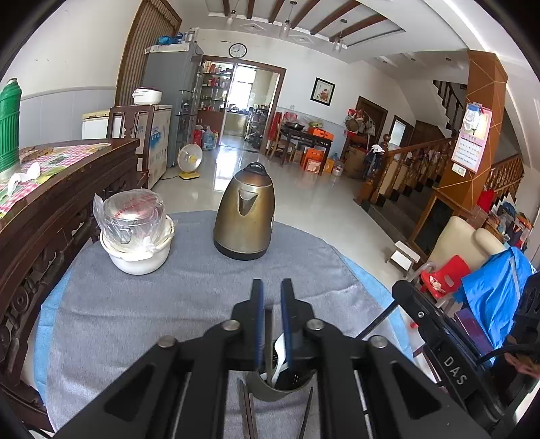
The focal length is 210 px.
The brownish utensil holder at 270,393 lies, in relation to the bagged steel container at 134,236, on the right side of it in the image.
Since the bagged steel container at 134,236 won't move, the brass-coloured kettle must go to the left in the image to meet it.
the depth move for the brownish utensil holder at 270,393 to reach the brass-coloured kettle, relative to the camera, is farther
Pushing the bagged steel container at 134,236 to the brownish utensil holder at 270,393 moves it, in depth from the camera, closer
